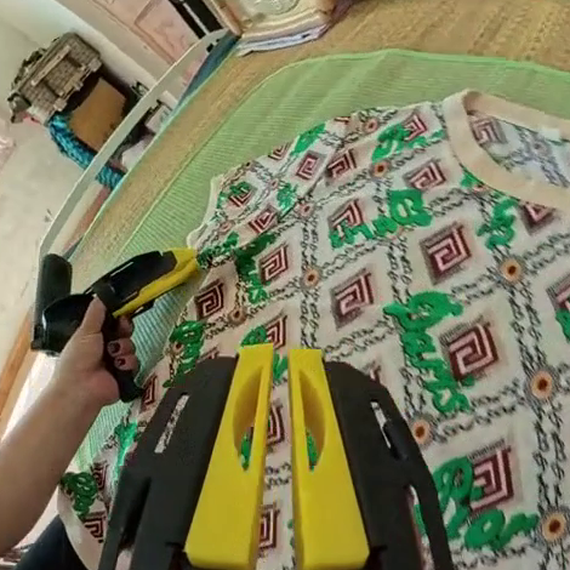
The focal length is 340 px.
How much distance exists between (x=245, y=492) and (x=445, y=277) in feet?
0.790

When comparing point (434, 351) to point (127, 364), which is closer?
point (434, 351)

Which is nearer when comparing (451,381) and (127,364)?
(451,381)

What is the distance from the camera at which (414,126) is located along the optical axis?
0.326 m

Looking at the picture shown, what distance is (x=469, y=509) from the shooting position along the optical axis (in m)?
0.168

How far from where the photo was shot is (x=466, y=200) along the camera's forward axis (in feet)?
0.887

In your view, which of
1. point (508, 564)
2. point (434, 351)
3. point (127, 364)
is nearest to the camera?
point (508, 564)

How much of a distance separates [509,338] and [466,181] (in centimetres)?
14.3

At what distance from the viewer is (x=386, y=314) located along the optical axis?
0.270m

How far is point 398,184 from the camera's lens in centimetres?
31.0

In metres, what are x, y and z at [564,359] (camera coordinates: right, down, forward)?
(0.189, 0.039, 0.181)

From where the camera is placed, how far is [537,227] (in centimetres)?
23.1

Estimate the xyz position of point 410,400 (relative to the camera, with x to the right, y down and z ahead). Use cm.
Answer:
(9.4, 8.2, 23.1)

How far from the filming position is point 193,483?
6.4 cm

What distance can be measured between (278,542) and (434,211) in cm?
30.8

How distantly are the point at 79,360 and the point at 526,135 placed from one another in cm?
48.7

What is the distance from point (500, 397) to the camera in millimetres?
196

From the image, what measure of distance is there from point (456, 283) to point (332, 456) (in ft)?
0.723

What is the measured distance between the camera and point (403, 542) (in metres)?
0.052

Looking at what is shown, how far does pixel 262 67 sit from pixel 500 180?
0.640 m

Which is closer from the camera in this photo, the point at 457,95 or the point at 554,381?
the point at 554,381

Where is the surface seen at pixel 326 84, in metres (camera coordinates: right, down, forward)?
(0.067, -0.327, 0.512)

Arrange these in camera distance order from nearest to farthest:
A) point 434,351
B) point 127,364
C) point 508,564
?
1. point 508,564
2. point 434,351
3. point 127,364
